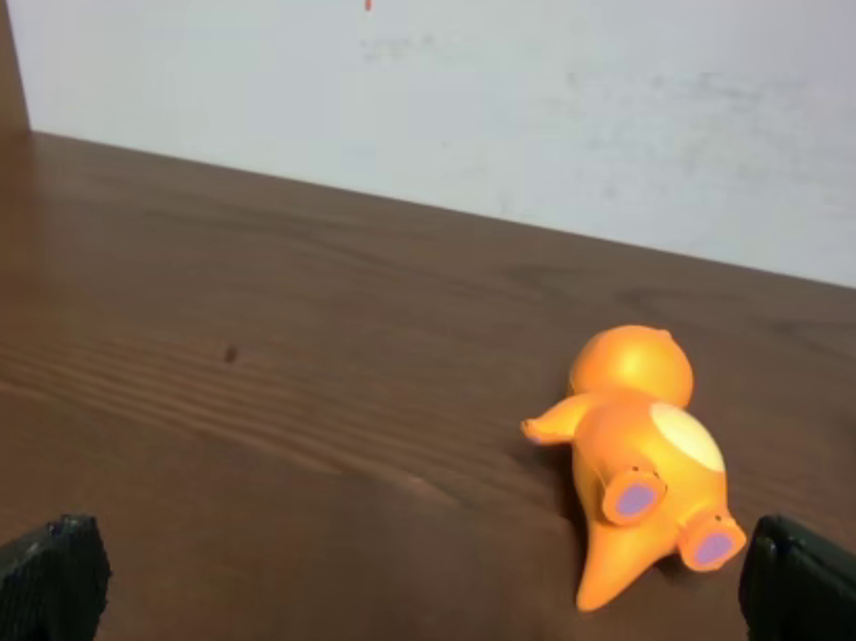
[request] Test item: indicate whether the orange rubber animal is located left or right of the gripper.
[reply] Right.
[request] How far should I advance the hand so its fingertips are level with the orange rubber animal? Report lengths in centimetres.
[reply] 14.2 cm.
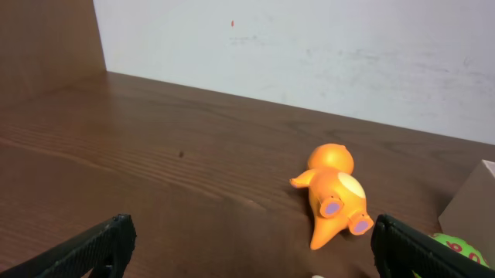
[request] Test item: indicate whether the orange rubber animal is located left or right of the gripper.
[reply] Right.
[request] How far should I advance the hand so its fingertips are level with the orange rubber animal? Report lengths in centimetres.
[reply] 14.3 cm.
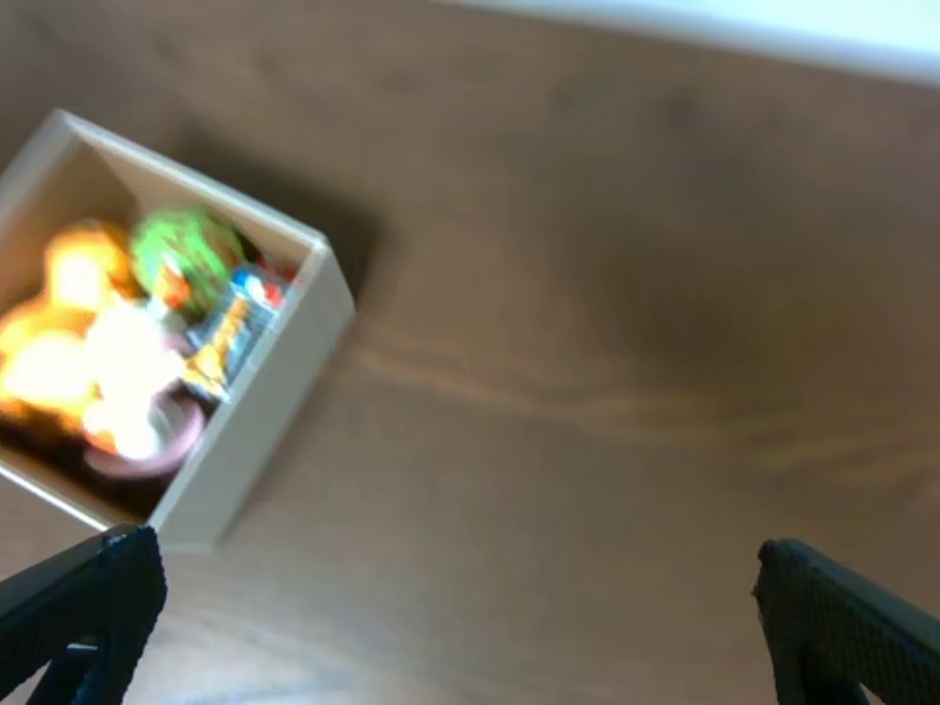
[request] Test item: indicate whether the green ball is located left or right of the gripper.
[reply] Left.
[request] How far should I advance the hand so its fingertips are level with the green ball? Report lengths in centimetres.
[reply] 30.6 cm.
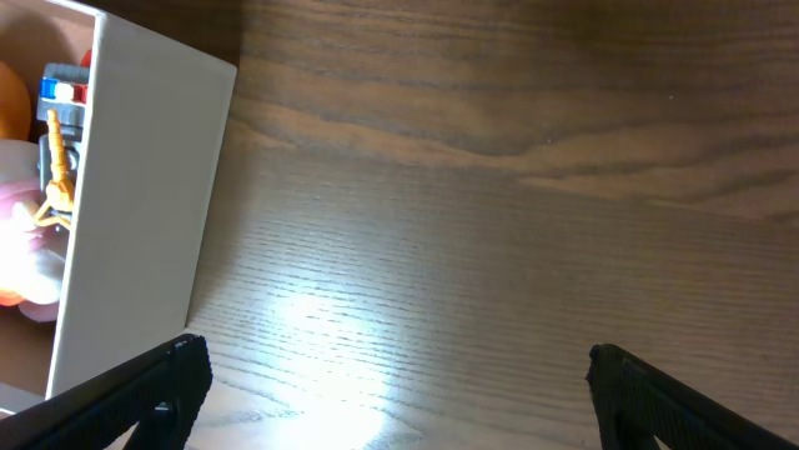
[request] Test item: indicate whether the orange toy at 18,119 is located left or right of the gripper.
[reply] Left.
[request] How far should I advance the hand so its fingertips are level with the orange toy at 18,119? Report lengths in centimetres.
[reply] 17.7 cm.
